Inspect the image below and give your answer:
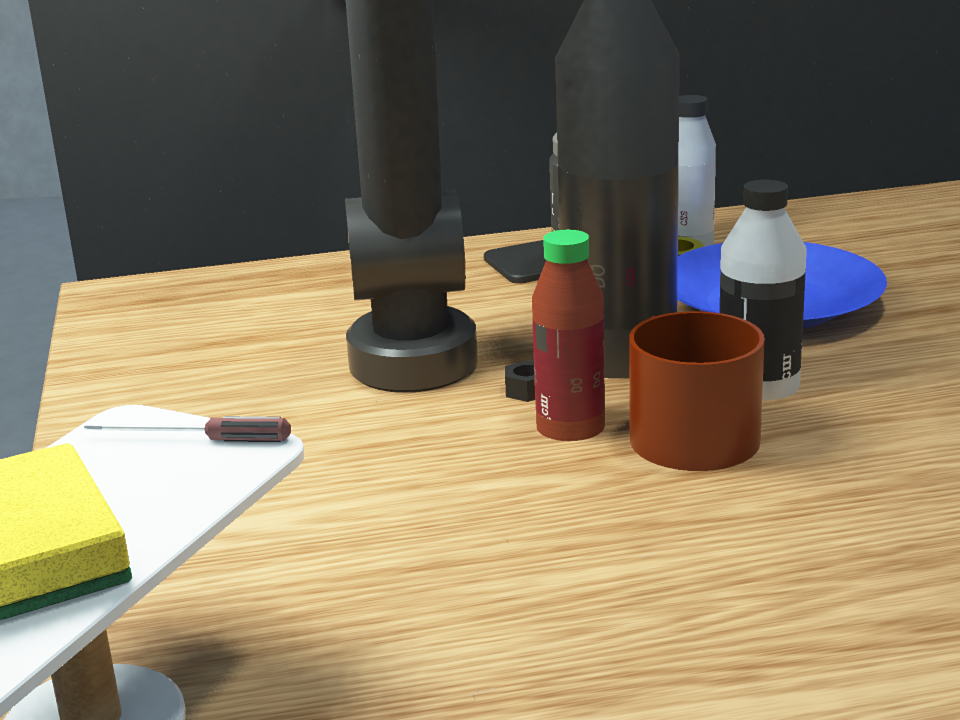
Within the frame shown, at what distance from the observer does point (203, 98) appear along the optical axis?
1511 millimetres

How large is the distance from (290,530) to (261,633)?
0.109 metres

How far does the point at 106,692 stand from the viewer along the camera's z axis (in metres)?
0.700

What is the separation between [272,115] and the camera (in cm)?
153.4

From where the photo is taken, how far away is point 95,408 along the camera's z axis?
3.488 feet

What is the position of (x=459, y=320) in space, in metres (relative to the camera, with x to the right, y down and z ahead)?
(-0.016, -0.030, 1.094)

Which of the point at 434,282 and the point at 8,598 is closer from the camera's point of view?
the point at 8,598

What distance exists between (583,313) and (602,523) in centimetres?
14.6

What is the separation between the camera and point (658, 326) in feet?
3.201

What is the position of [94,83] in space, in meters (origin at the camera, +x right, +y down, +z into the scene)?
(-0.401, -0.288, 1.482)

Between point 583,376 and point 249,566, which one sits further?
point 583,376

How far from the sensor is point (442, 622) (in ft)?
2.592

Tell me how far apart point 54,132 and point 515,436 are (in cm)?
74.9

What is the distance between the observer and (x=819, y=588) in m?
0.802

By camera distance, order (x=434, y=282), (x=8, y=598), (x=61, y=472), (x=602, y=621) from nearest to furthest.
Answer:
(x=8, y=598) < (x=61, y=472) < (x=602, y=621) < (x=434, y=282)

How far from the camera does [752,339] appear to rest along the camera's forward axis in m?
0.954

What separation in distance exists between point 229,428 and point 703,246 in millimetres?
672
